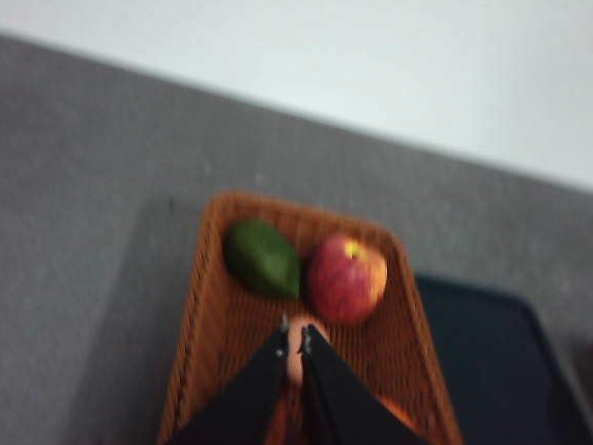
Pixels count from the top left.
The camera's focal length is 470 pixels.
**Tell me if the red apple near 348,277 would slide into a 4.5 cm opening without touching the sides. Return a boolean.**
false

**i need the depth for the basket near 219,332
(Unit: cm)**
The basket near 219,332 sits about 37.9 cm away.

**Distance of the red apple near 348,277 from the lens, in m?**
0.388 m or so.

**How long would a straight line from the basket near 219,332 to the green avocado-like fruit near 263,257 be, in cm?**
Around 7.1 cm.

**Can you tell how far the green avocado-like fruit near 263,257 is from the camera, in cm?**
It's 39.9 cm away.

